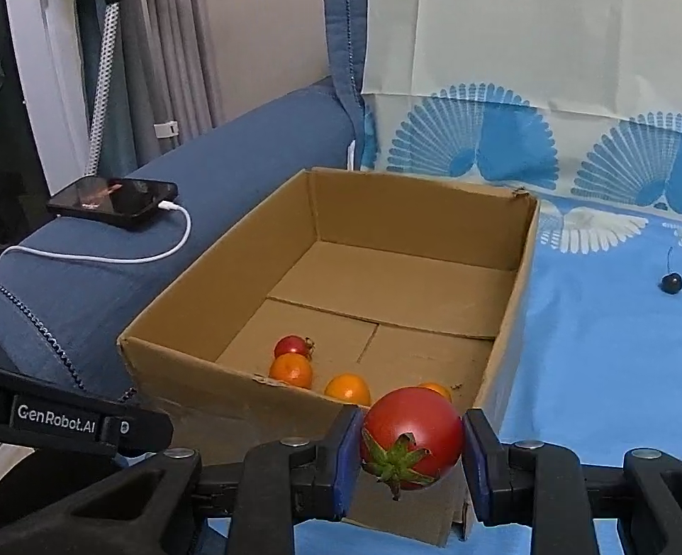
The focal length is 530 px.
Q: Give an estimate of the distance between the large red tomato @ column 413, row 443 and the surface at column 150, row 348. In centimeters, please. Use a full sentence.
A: From the large red tomato @ column 413, row 443 to the surface at column 150, row 348 it is 30.1 centimetres.
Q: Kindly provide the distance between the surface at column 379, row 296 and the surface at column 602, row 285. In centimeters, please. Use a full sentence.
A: The segment joining the surface at column 379, row 296 and the surface at column 602, row 285 has a length of 27.1 centimetres.
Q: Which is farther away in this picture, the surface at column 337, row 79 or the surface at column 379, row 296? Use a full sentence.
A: Of the surface at column 337, row 79 and the surface at column 379, row 296, the one farther from the camera is the surface at column 337, row 79.
